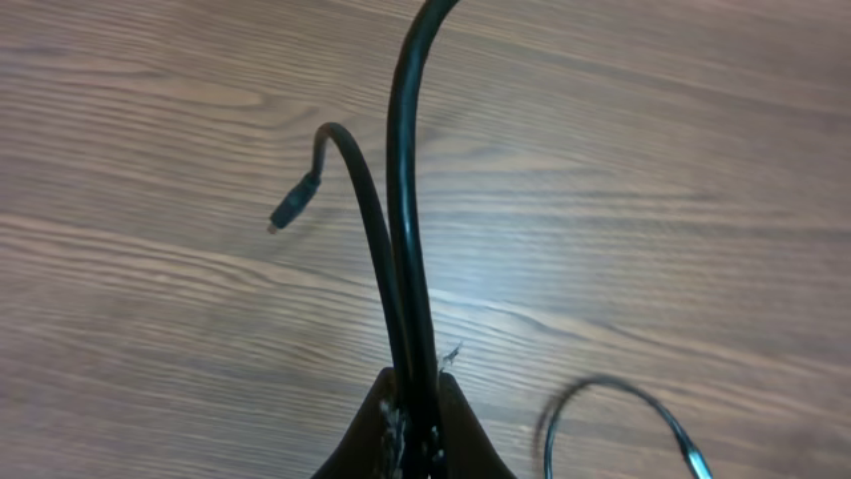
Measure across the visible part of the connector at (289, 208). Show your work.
Physical span ≈ 5.2 cm
Edges: (271, 232), (316, 174)
Span in pixels = √((316 − 271)² + (232 − 174)²) = 73 px
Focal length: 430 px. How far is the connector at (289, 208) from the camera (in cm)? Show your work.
Distance = focal length × physical span ÷ span in pixels = 430 × 5.2 ÷ 73 = 30.6 cm
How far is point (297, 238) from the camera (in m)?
0.31
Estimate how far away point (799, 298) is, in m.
0.35
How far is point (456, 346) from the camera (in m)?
0.31
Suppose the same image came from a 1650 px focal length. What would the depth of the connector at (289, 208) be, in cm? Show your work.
Distance = focal length × physical span ÷ span in pixels = 1650 × 5.2 ÷ 73 = 117.5 cm
